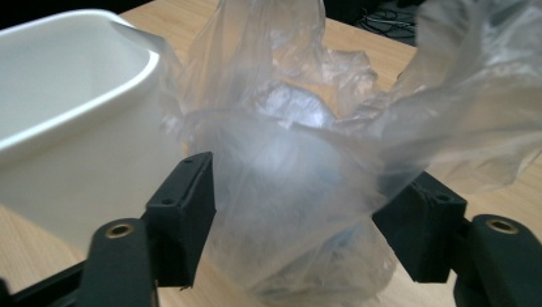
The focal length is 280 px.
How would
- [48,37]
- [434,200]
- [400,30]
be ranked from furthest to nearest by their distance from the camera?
[400,30], [48,37], [434,200]

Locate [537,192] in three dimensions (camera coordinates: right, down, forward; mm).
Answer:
(255, 38, 273)

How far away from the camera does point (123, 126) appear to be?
0.16 m

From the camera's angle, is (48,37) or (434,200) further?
(48,37)

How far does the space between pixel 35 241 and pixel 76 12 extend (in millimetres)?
208

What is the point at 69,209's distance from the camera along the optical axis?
0.17 metres

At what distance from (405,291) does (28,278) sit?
31.4 centimetres

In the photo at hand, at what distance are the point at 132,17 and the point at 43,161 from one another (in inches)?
20.82

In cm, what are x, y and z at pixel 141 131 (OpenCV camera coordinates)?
(-7.8, -1.3, 16.9)

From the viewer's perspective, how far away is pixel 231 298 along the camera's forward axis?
0.734 feet

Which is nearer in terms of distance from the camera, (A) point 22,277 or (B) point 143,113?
(B) point 143,113

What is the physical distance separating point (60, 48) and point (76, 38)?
14mm

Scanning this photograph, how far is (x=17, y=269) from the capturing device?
0.24m

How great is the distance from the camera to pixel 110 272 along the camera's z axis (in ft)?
0.17

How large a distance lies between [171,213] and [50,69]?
21.6 cm

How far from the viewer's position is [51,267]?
0.800 ft

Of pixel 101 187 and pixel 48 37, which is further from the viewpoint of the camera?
pixel 48 37

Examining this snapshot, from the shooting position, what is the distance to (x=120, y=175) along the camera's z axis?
175 mm

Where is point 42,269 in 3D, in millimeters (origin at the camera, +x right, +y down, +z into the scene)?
(-199, 101, 243)

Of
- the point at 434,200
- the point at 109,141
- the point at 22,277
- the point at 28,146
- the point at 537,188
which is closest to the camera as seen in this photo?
the point at 434,200

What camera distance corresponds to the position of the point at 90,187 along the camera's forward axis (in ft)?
0.55

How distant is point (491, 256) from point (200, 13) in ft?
2.00

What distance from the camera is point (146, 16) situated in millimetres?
560
